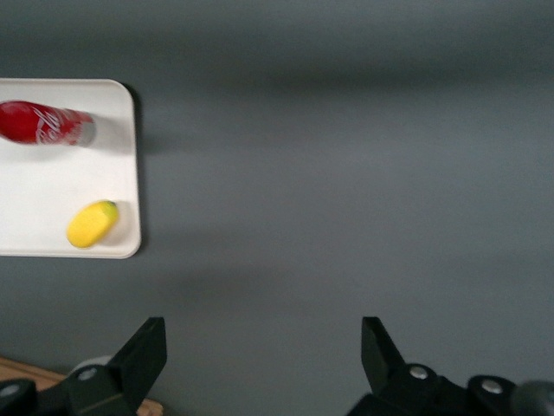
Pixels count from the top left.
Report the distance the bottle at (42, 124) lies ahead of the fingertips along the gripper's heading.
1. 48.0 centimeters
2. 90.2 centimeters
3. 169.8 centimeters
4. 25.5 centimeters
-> 4
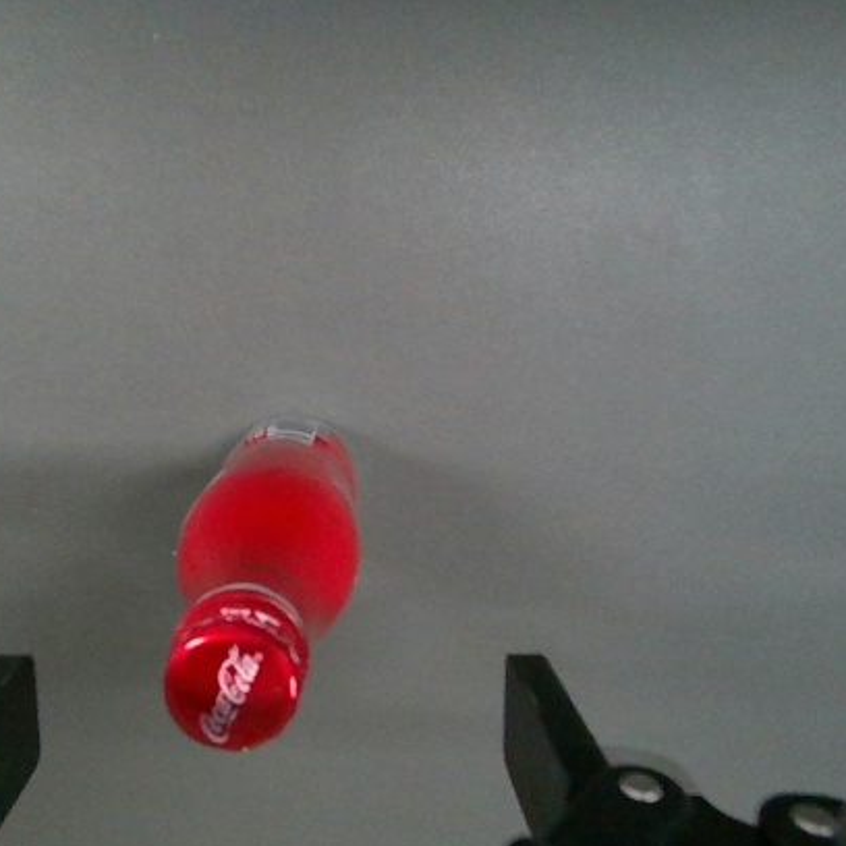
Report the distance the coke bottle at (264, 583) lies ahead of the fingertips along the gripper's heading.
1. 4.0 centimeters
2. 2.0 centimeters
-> 2
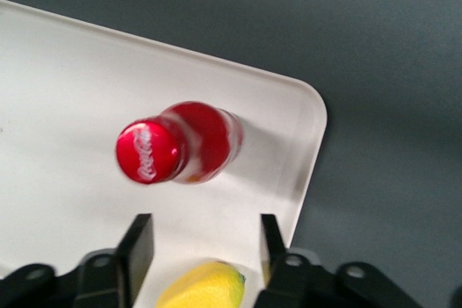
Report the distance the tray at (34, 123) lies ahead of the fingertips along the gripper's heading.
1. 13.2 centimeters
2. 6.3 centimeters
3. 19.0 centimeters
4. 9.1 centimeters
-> 3
